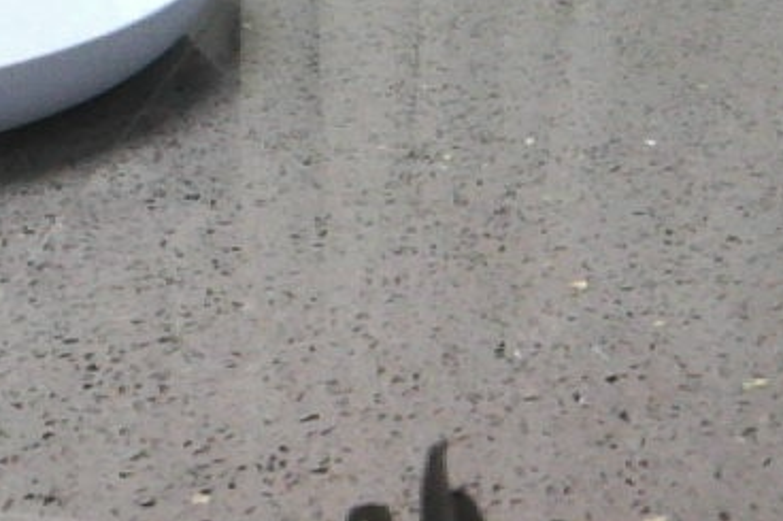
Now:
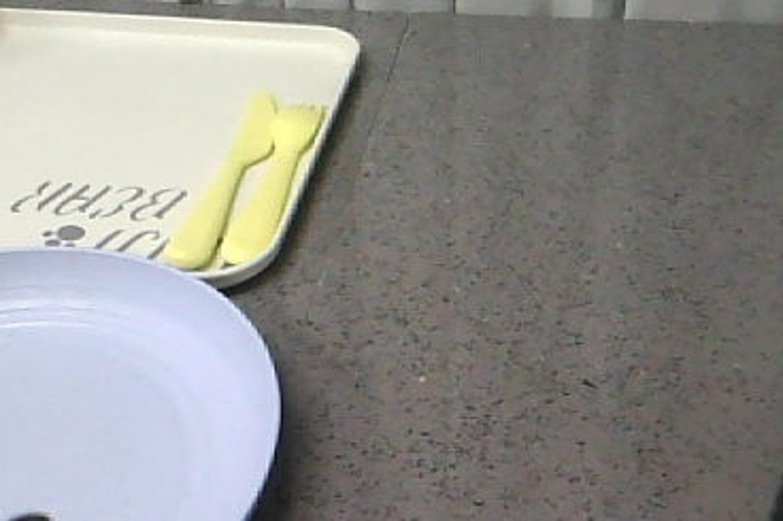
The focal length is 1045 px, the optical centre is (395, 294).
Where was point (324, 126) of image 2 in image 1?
out of view
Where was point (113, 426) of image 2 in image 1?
[38, 6]
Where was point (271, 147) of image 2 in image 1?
out of view
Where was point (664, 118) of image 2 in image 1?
out of view
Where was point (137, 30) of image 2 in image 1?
out of view
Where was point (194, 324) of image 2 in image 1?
out of view
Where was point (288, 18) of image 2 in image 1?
out of view
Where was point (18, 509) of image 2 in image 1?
out of view
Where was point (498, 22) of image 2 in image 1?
out of view
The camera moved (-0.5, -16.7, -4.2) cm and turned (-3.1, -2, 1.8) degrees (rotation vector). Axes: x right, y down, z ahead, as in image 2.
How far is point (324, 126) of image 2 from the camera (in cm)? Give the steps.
In image 1: out of view, so can't triangulate
Estimated depth ≈ 56.2 cm
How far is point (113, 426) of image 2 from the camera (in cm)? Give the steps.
In image 1: (38, 6)
Lens distortion: small
With the camera's turn undone = (38, 6) rotated by (3.1, 2, -1.8) degrees = (63, -41)
Disparity in y = -41 − 426 = -467 px
Pixels from centre = -41 − 294 = -335 px
Depth = (focal length × move down − pixels from centre × move ahead) ÷ disparity = (1045 × (-16.7) − (-335) × (-4.2)) ÷ (-467) = (-17451.5 − 1407) ÷ (-467) = -18858.5 ÷ (-467) = 40.4 cm
